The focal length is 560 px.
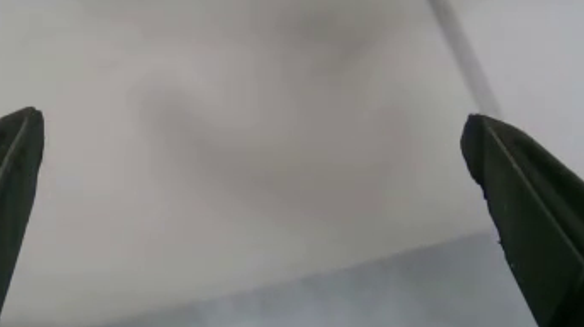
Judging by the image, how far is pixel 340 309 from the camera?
29.81 inches

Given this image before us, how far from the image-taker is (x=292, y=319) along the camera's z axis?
781mm

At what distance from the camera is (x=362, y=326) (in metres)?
0.739

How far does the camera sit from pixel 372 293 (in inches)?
29.22

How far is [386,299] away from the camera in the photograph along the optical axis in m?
0.734
